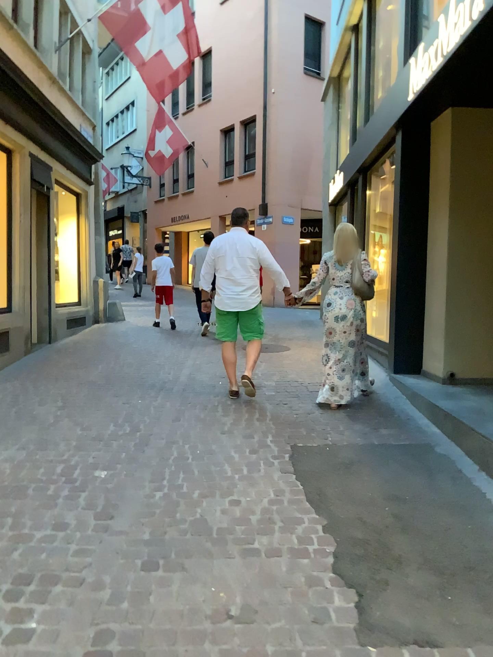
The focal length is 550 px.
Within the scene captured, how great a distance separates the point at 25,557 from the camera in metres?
2.41

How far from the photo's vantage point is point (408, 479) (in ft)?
10.7

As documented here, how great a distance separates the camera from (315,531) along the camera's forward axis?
2645 millimetres

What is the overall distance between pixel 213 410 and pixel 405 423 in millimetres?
1599

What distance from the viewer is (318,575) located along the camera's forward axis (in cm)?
229

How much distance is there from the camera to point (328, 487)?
3.15m

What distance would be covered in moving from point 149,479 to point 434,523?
1.60 m

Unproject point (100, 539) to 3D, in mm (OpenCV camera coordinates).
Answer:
(-682, 1023, 2561)

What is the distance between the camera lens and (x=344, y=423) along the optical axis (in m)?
4.38

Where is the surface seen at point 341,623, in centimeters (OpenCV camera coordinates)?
(35, 110, 198)

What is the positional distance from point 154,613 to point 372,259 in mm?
3646

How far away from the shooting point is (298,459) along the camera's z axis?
141 inches

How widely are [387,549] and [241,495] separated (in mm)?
872

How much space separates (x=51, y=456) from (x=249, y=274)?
2334 mm

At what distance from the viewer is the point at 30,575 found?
2277 mm

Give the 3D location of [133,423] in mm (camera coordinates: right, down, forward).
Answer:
(-884, 807, 4305)

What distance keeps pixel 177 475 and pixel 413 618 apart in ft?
5.48

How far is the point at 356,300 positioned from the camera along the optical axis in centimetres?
485
